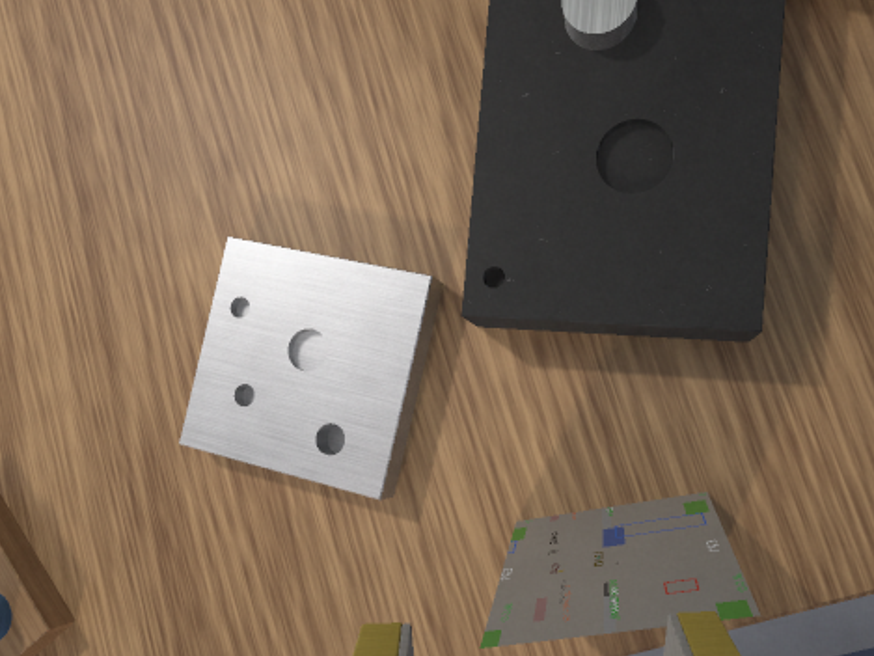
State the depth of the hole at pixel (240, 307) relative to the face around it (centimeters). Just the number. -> 0.4
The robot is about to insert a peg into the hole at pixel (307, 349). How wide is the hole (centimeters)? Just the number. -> 1.6
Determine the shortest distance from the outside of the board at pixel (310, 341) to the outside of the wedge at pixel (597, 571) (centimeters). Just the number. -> 4.8
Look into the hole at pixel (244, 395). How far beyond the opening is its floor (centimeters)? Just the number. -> 0.5
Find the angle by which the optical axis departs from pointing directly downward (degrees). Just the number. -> 19
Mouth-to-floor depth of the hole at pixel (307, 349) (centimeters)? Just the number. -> 0.4
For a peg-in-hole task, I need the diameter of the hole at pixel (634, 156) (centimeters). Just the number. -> 2.5
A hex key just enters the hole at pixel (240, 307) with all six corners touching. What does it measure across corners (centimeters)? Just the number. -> 0.8
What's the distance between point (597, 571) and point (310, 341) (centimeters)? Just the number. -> 13.6
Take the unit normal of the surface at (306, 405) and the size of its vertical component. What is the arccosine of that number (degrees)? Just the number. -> 0
